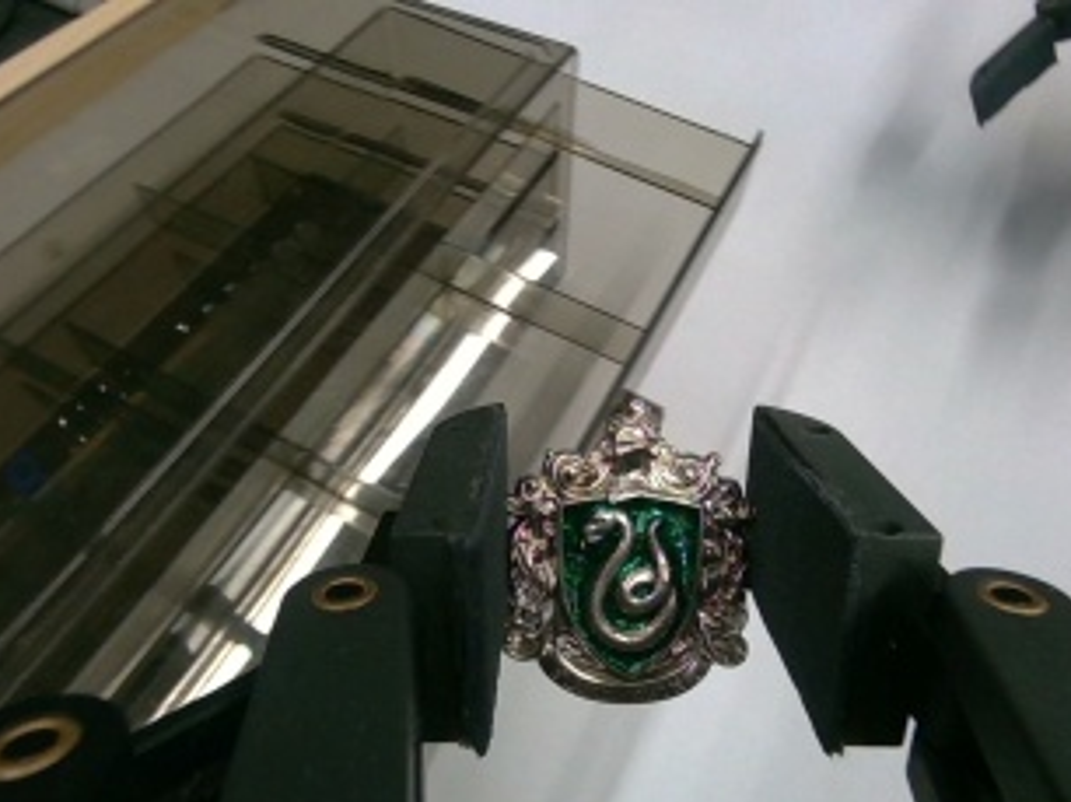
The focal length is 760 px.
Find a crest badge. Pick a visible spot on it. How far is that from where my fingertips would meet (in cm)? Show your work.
Where the fingertips would meet: pixel (628, 471), depth ≈ 11.4 cm
Crest badge: pixel (628, 618), depth ≈ 8.5 cm
Forward = object depth - fingertip depth = 8.5 - 11.4 = -2.9 cm
Right of the fingertips ≈ -0.2 cm
Down from the fingertips ≈ 1.5 cm
Straight-line distance = √(forward² + right² + down²) = √((-2.9)² + (-0.2)² + 1.5²) = 3.3 cm
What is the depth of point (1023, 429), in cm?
30.0
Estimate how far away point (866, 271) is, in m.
0.341
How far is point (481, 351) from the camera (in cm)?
29.1
